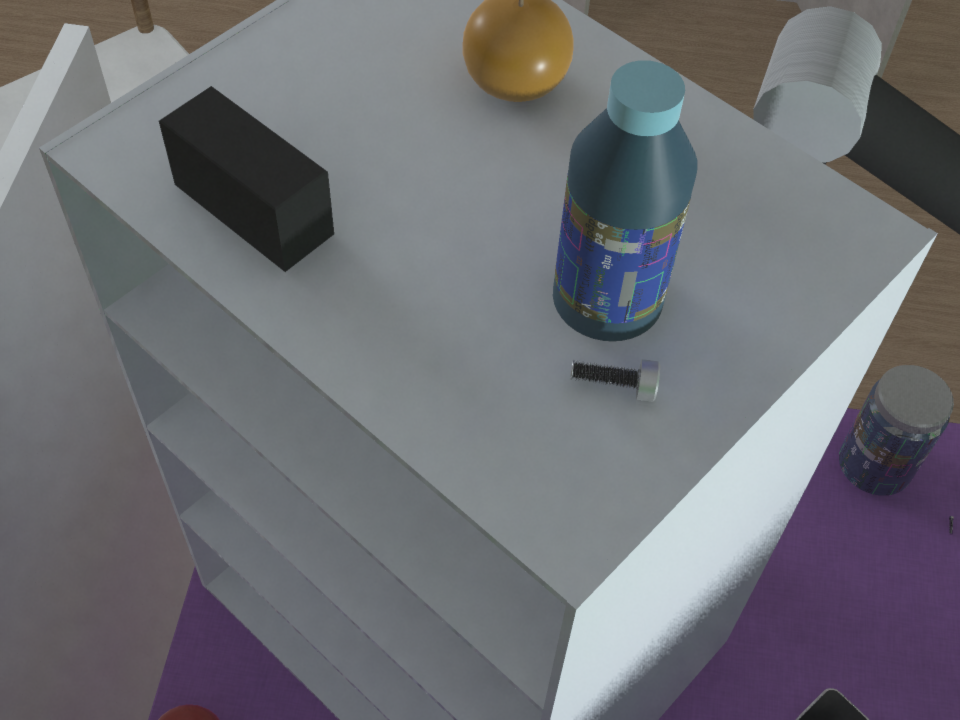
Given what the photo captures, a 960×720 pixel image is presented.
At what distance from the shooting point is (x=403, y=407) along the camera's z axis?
57.5 centimetres

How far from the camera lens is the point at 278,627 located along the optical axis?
109.7 centimetres

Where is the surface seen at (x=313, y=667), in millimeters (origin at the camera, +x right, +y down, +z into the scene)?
(-144, 266, 1077)

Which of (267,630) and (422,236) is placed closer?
(422,236)

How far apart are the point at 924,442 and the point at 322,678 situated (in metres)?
0.569

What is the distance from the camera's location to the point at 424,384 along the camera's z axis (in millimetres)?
582

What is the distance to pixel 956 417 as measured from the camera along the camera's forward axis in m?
2.338

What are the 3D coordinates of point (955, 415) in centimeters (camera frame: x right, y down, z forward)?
(89.5, 10.4, 234.0)

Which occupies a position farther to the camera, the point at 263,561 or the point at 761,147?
the point at 263,561

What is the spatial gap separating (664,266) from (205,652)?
0.684m

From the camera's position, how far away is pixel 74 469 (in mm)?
1096

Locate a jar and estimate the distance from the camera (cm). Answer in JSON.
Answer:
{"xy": [896, 429], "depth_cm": 110.5}

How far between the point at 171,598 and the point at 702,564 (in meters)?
0.903

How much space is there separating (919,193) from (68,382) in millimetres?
697

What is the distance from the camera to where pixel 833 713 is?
1.065 metres

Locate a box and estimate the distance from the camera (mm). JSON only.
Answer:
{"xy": [248, 177], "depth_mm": 588}

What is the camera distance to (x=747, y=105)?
109.80 inches

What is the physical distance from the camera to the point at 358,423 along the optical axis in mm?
571

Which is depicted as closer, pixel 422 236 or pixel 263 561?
pixel 422 236
